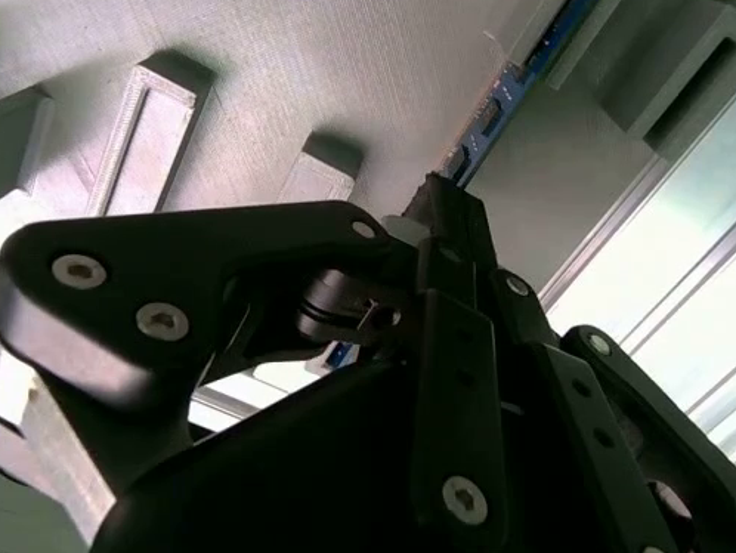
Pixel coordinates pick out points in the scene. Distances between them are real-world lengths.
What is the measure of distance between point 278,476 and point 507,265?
0.448 feet

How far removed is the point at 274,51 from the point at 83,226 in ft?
0.30

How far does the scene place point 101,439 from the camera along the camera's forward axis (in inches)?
2.73

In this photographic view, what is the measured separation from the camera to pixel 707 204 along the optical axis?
0.584ft

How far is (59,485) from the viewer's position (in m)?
0.07

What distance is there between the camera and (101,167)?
16.9 centimetres

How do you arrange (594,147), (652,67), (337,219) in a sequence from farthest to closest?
(594,147), (652,67), (337,219)

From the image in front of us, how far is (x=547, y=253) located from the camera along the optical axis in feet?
0.61

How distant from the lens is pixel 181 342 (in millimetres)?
74

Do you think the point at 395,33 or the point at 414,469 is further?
the point at 395,33

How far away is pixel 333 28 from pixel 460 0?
1.34 inches

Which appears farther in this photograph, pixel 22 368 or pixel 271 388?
pixel 271 388

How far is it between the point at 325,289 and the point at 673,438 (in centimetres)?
6.7

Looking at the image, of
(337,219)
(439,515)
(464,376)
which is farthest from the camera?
(337,219)

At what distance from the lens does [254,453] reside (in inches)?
2.67

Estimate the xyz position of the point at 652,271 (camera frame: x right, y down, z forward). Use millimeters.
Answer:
(96, -2, 192)

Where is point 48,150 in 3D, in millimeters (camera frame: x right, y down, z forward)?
(-96, -38, 179)

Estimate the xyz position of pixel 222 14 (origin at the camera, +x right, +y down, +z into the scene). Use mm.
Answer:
(-38, -69, 153)

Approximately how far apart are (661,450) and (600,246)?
0.10m

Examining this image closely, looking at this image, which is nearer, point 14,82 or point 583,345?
point 583,345

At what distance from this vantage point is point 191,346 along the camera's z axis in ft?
0.24

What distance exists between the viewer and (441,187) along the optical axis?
0.15 meters

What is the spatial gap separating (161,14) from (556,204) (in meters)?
0.12
